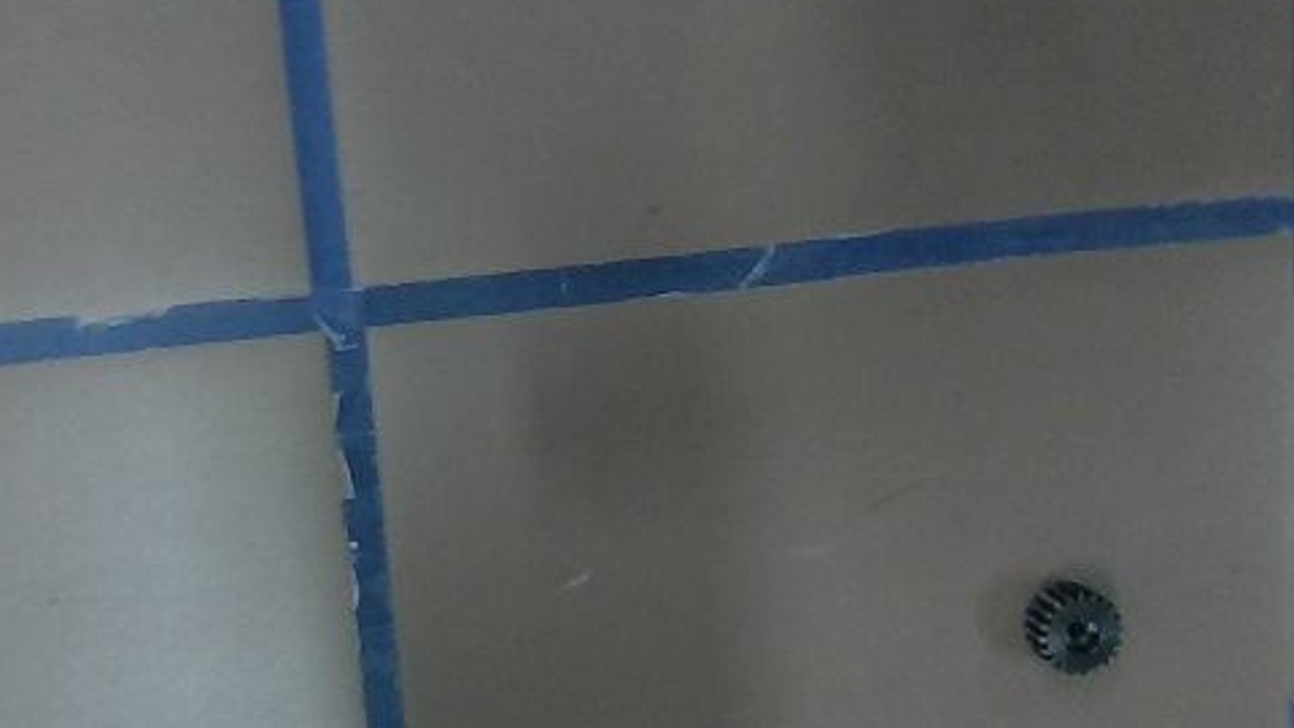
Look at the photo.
The small black bearing gear: how wide in millimeters?
Answer: About 23mm across.
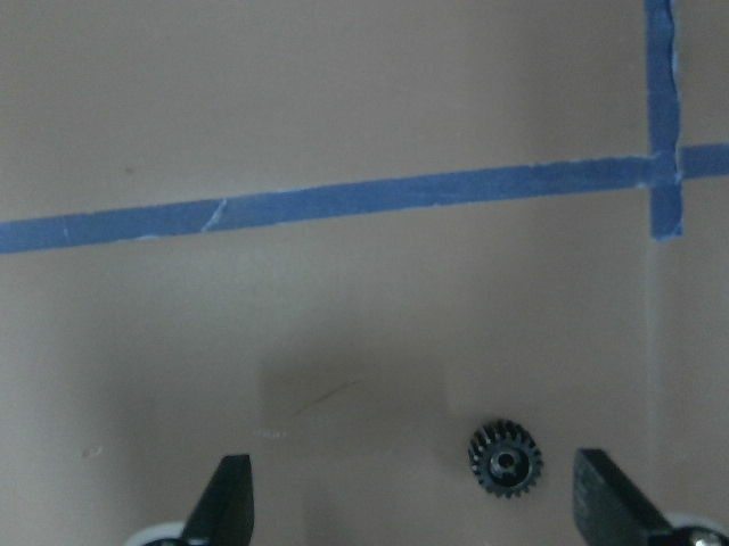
The small dark bearing gear: how wide in millimeters?
Answer: About 21mm across.
